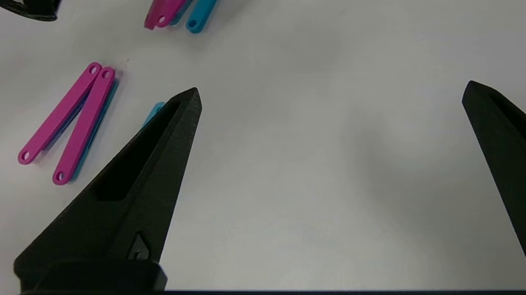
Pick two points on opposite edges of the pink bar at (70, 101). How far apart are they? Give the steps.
Actual size ≈ 12.9 cm
Edges: (21, 163), (100, 65)
Apparent size = √((100 - 21)² + (163 - 65)²) = 126 px
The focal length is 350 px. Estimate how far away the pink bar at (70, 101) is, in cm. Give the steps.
Depth = focal length · actual size / apparent size = 350 · 12.9 / 126 = 35.8 cm
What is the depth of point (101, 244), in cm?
6.7
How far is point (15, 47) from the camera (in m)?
0.439
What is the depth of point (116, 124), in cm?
35.8
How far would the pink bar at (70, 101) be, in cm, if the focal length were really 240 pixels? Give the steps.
Depth = focal length · actual size / apparent size = 240 · 12.9 / 126 = 24.6 cm
